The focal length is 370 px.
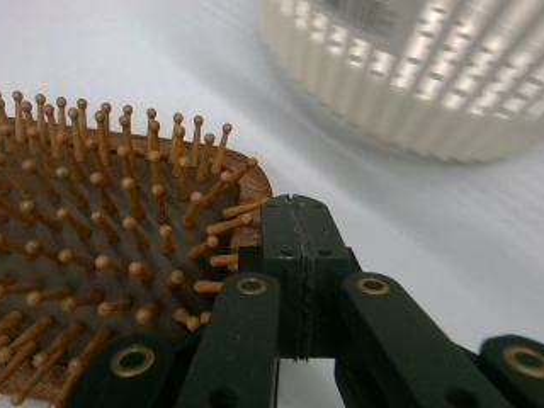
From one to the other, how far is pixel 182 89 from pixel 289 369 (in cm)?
11.4

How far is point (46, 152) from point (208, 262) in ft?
0.183

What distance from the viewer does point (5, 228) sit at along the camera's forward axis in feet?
0.322

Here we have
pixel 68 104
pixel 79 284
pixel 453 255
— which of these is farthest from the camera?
pixel 68 104

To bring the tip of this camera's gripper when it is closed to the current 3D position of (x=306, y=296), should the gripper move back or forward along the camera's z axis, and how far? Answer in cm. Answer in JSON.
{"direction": "back", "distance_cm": 4.0}

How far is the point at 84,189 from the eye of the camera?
0.344ft

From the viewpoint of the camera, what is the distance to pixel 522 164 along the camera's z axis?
0.473 feet

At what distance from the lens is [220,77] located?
0.156 metres

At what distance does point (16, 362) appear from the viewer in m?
0.082

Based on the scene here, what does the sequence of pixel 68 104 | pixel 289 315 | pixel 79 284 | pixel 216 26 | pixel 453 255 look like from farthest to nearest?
pixel 216 26
pixel 68 104
pixel 453 255
pixel 79 284
pixel 289 315

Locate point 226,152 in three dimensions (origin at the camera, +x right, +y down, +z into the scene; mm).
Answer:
(-15, -17, 122)

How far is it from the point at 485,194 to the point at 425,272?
4.0cm

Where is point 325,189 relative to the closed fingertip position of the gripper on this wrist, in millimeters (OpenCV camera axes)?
(14, -12, 22)

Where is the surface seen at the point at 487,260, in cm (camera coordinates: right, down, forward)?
(7.2, 1.9, 12.6)

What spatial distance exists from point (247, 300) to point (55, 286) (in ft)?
0.203

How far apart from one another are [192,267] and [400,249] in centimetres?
7.0

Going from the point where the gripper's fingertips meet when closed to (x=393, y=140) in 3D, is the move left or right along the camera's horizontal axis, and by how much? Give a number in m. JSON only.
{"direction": "right", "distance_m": 0.038}

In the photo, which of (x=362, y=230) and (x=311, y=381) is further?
(x=362, y=230)

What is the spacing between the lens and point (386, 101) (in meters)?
0.119

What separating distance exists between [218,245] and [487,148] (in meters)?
0.098

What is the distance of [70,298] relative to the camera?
86 millimetres

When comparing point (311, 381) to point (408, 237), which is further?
point (408, 237)

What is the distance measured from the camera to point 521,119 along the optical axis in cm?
11.4

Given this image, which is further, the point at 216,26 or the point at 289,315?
the point at 216,26

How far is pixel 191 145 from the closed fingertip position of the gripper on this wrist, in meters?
0.040

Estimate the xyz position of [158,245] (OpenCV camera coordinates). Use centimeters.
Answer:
(-3.1, 1.1, 10.1)

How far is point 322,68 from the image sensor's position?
12.8 cm
